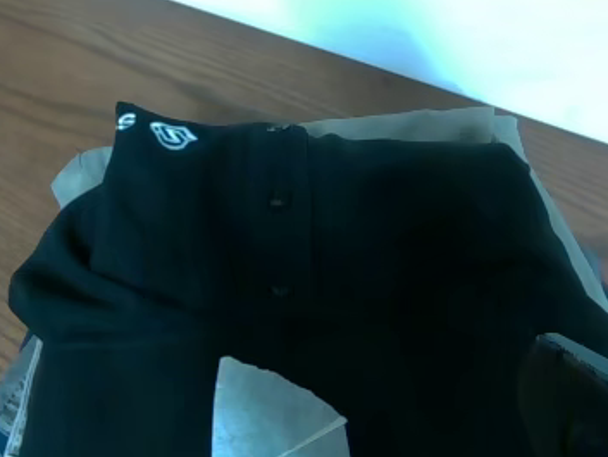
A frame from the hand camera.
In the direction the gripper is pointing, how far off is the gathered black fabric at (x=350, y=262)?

Approx. 11.8 centimetres.

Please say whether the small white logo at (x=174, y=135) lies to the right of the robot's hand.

No

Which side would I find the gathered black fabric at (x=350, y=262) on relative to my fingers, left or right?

Right, judging by the image.

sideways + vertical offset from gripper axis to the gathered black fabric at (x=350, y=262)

Move the gripper 3.8 centimetres right and 6.4 centimetres down.

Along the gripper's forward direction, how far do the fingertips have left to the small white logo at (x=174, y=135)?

That'd be 17.4 centimetres.

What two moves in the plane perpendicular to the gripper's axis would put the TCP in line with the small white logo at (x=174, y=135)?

The in-plane displacement from the gripper axis to the small white logo at (x=174, y=135) amounts to 3.9 centimetres left and 3.1 centimetres down.

